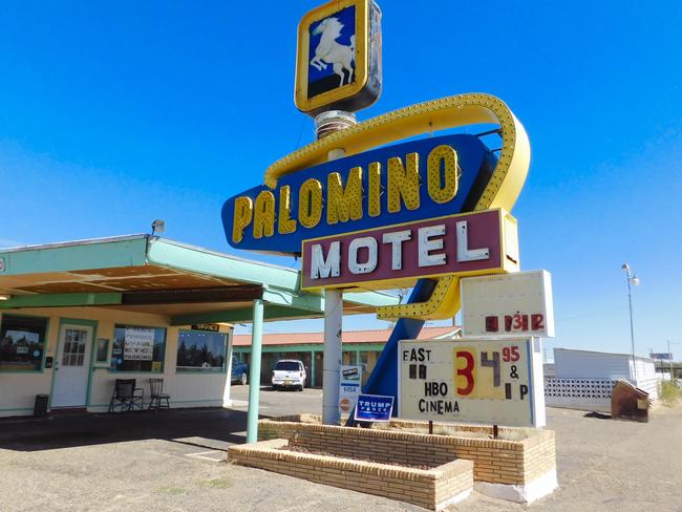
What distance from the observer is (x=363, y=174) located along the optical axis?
416 inches

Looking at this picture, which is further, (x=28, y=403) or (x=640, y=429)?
(x=640, y=429)

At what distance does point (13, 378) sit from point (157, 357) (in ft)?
14.8

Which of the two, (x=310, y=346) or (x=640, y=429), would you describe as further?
(x=310, y=346)

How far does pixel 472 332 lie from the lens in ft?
27.0

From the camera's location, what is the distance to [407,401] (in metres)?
8.74

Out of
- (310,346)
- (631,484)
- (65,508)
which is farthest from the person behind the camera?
(310,346)

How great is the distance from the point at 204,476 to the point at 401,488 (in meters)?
3.14

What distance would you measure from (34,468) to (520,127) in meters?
9.83

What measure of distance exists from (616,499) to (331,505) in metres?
4.58

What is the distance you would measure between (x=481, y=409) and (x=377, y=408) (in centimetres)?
222

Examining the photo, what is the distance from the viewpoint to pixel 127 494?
7109 mm

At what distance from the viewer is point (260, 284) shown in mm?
11211

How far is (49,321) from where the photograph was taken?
50.7 feet

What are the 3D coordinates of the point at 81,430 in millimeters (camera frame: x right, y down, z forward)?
(-6208, 4176, 12633)

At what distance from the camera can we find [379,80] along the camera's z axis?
40.7 feet

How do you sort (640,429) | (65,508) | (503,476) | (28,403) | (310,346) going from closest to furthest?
1. (65,508)
2. (503,476)
3. (28,403)
4. (640,429)
5. (310,346)

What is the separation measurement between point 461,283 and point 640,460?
686cm

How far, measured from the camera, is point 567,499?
26.5ft

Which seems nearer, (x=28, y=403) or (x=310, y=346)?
(x=28, y=403)

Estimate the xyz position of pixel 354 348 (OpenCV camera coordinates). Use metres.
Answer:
(0.79, 5.63, 32.03)

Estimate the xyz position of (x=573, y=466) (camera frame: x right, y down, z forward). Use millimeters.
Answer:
(4686, 4242, 10656)

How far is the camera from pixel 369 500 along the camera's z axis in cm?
714
